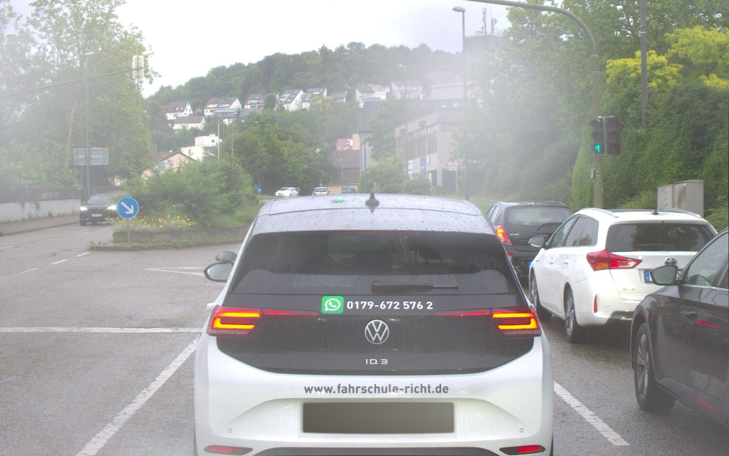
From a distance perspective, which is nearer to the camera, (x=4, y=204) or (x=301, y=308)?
(x=301, y=308)

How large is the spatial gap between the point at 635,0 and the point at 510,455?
5067cm

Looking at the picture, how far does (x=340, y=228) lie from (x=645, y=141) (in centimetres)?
2723

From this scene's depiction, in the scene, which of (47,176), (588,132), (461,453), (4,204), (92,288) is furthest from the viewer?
(47,176)

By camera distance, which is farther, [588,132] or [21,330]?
[588,132]

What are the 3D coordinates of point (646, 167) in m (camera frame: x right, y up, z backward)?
(6.93, 1.36, -31.72)

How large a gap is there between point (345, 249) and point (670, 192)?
24046mm

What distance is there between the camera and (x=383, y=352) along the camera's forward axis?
231 inches

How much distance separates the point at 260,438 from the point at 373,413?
52 cm

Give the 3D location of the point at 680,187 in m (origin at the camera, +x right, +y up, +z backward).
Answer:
(6.89, 0.77, -28.14)

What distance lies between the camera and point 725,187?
90.3 feet

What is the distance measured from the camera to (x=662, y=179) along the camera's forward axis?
3070cm

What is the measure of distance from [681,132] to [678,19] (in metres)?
23.7

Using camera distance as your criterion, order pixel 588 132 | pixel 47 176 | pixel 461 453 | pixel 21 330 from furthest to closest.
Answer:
1. pixel 47 176
2. pixel 588 132
3. pixel 21 330
4. pixel 461 453

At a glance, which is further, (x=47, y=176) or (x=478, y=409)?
(x=47, y=176)

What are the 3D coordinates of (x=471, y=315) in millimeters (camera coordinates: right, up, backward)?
(490, -408, -5824)

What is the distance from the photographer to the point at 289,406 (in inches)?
228

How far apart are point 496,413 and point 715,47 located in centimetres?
4478

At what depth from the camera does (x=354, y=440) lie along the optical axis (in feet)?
18.9

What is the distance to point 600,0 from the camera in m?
52.5

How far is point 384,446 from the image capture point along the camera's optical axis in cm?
580

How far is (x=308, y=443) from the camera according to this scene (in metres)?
5.81

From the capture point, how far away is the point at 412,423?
584cm
